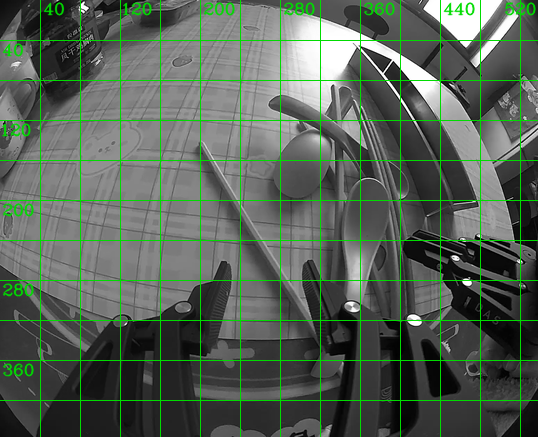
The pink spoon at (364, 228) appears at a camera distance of 144 mm.
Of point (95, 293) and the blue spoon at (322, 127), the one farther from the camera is the blue spoon at (322, 127).
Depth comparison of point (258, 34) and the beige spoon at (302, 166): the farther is point (258, 34).
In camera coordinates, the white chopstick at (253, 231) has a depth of 141 mm.
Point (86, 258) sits 110 mm from the camera.
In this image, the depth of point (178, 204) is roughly 140 mm.
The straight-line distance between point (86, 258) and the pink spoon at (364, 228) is 204 mm.
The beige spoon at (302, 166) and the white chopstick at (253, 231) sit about 58 mm from each other.
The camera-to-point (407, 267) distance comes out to 146 mm.
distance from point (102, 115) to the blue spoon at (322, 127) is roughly 212 mm
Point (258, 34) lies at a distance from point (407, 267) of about 374 mm.
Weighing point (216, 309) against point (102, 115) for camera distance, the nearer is point (216, 309).
